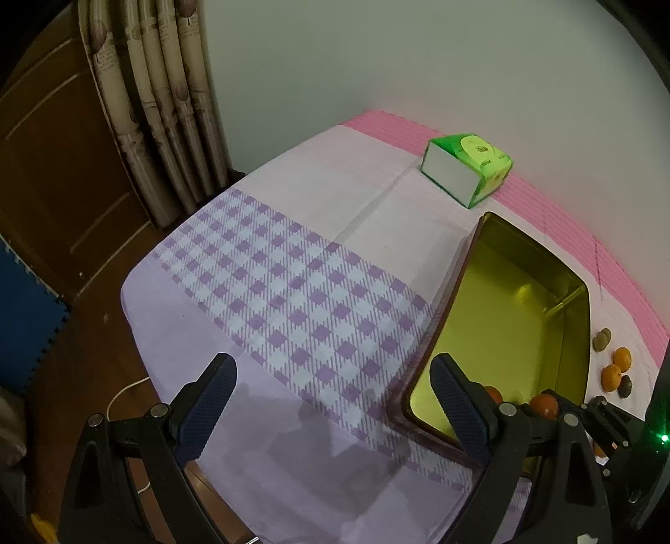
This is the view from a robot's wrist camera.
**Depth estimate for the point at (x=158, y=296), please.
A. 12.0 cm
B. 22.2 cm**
B

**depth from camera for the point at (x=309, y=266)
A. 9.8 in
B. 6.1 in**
A

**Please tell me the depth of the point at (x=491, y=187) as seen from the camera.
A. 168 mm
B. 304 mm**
B

